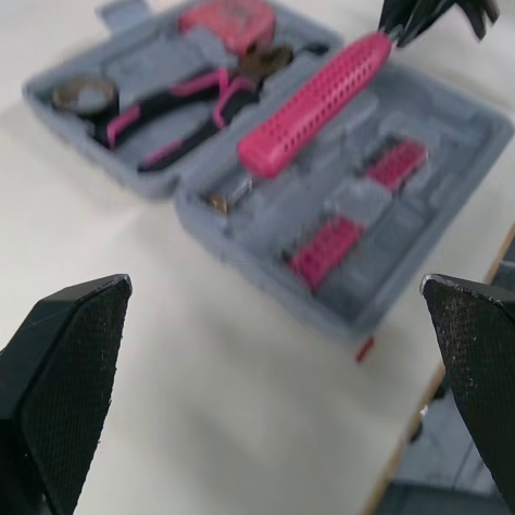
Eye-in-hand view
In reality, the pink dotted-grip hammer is 22 millimeters wide.
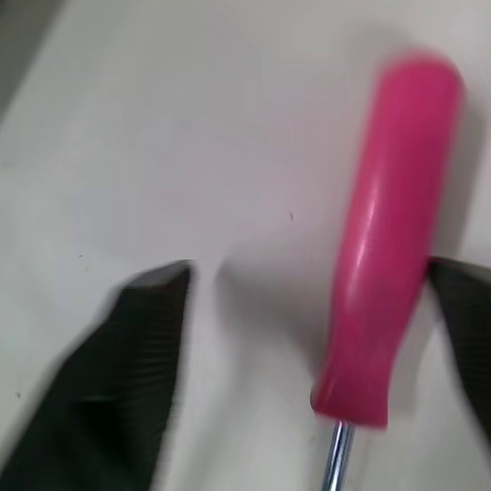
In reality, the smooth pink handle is 19 millimeters wide.
